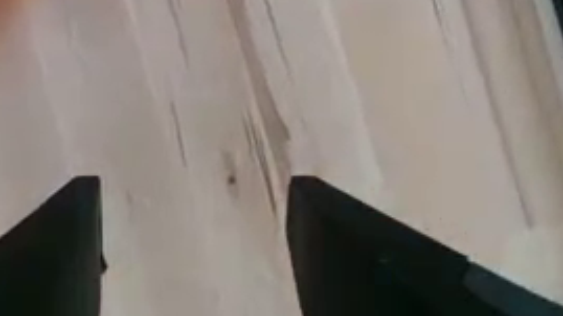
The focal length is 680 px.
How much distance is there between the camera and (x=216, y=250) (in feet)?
0.990

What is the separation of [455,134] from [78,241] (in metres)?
0.260

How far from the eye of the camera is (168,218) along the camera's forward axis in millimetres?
296

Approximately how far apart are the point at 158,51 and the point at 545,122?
174mm

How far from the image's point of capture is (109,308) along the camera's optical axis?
294mm

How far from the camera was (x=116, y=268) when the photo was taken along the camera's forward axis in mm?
293

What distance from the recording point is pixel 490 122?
0.324 meters

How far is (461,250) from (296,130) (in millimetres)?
90

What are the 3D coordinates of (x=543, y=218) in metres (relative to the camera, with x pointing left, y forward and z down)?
(-0.112, 0.332, 0.026)

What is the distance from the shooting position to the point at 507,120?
0.325 m

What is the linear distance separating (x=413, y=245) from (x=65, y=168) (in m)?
0.227

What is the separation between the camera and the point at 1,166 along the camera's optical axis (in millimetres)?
279

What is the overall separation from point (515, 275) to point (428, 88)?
91mm

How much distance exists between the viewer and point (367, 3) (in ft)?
1.010

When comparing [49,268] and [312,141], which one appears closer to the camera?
[49,268]

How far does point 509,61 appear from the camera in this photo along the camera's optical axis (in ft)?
1.062

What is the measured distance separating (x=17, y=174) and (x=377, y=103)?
0.160 meters

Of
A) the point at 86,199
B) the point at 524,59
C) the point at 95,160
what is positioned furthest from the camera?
the point at 524,59

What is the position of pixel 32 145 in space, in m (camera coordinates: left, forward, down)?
(0.107, 0.282, -0.005)

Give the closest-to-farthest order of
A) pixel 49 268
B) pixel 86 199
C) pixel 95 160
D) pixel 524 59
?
pixel 49 268 → pixel 86 199 → pixel 95 160 → pixel 524 59

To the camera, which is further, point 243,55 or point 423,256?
point 243,55

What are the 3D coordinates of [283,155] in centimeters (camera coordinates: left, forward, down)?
(0.0, 30.5, -0.1)

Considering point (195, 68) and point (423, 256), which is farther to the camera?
point (195, 68)
